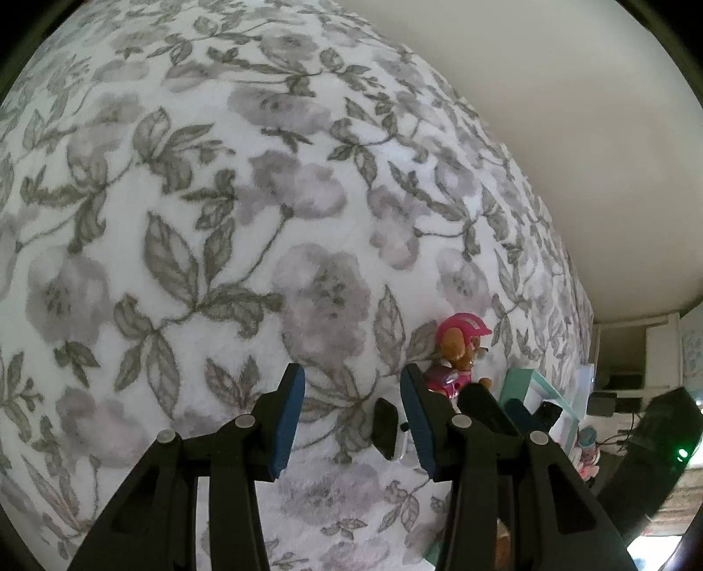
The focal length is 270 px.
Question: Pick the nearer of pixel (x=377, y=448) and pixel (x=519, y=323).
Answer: pixel (x=377, y=448)

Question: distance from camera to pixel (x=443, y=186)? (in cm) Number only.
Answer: 22.2

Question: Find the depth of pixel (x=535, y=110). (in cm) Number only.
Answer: 26.4

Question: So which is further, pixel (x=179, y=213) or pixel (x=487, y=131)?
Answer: pixel (x=487, y=131)

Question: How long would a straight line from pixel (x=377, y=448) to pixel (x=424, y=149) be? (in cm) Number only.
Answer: 24.1

